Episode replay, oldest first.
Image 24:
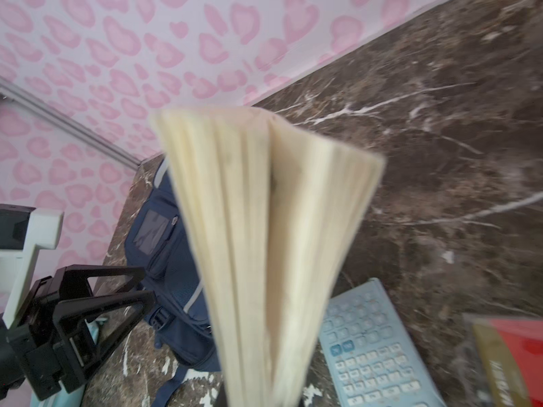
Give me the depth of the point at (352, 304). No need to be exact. Its depth is about 0.24 metres.
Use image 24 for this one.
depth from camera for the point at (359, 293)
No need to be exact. 0.24 metres, roughly.
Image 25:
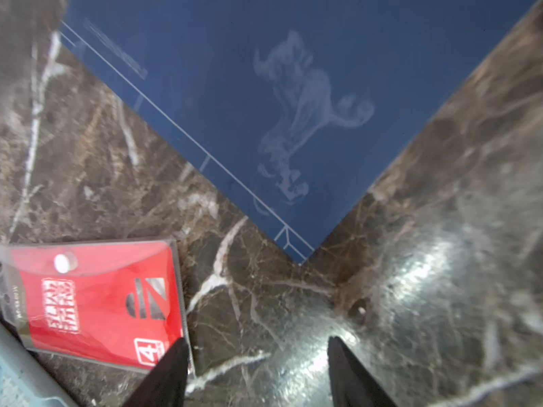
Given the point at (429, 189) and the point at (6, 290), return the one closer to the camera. I'd say the point at (429, 189).
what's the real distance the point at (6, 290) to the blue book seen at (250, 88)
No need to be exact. Estimated: 0.26 metres.
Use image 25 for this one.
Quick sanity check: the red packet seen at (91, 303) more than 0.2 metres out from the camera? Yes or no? no
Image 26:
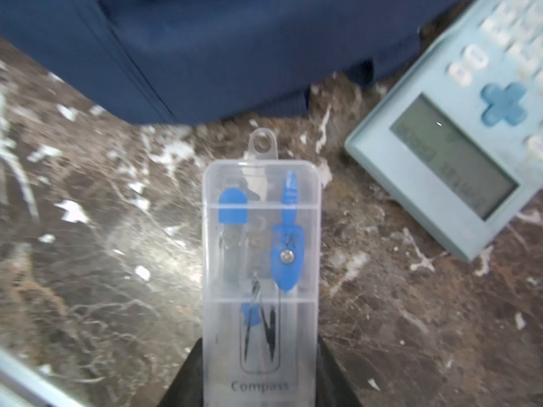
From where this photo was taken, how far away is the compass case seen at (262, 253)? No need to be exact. Roughly 0.08 metres.
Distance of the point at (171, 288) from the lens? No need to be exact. Maybe 0.13 metres.
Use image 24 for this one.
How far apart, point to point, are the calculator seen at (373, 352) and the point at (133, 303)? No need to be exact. That's roughly 0.23 metres.
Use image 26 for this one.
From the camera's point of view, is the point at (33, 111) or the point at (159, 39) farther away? The point at (33, 111), I'd say.
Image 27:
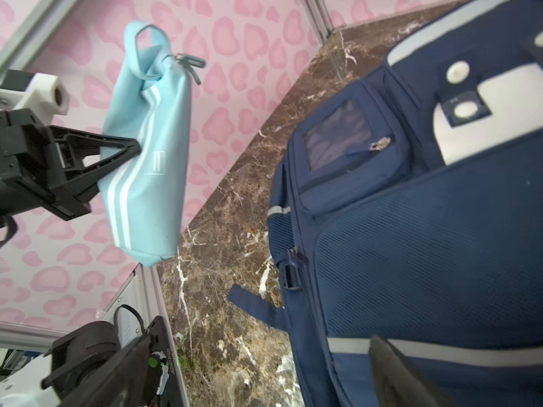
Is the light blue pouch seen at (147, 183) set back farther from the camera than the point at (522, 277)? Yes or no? yes
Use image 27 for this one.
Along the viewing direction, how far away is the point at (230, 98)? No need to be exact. Roughly 0.59 metres from the viewpoint.
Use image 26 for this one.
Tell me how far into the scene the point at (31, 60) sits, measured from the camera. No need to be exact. 0.13 metres, roughly.
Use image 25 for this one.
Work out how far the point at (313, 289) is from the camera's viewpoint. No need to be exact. 0.11 metres from the camera.
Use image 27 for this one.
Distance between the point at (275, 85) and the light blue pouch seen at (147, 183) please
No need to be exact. They're about 0.52 metres apart.
